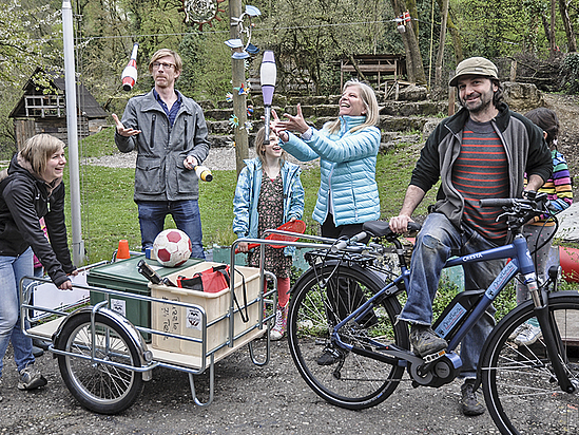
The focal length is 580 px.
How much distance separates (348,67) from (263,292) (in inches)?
875

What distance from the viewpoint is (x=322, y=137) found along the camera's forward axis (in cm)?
371

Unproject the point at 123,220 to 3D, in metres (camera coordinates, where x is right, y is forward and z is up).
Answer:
(-3.12, 10.90, -0.05)

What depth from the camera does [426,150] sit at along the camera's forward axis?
11.2 feet

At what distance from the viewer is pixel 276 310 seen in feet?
14.1

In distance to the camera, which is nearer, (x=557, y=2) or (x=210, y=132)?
(x=210, y=132)

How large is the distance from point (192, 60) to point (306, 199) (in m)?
15.3

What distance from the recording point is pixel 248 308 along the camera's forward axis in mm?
3699

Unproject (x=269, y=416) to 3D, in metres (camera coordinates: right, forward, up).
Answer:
(-0.12, 3.41, -1.18)

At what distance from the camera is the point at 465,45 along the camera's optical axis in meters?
29.0

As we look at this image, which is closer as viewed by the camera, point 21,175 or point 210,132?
point 21,175

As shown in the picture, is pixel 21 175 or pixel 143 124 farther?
pixel 143 124

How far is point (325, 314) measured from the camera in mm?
3600

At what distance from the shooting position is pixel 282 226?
4180 millimetres

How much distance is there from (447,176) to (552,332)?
38.4 inches

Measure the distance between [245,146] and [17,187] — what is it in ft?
10.4

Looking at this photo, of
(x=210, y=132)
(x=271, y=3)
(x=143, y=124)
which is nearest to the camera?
(x=143, y=124)

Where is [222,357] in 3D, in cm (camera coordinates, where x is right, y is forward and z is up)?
(-40, 343, -83)

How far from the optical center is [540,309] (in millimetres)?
2790

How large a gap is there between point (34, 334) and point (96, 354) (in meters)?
0.46

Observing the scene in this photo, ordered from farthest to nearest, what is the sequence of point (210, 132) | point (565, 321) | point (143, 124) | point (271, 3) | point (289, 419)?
point (271, 3) → point (210, 132) → point (143, 124) → point (289, 419) → point (565, 321)

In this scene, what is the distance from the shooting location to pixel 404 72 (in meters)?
26.5

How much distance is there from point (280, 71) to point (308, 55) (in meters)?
1.44
